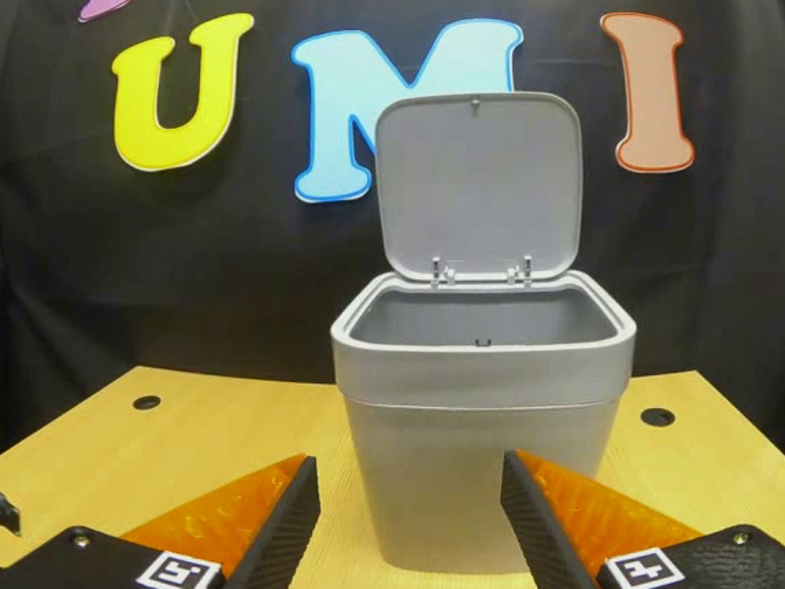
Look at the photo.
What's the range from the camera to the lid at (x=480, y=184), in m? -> 0.383 m or so.
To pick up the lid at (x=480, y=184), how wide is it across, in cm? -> Looks like 19.1 cm.
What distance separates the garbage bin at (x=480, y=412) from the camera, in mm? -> It's about 256 mm away.
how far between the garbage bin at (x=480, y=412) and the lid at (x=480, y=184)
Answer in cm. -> Roughly 22.9 cm in a straight line.
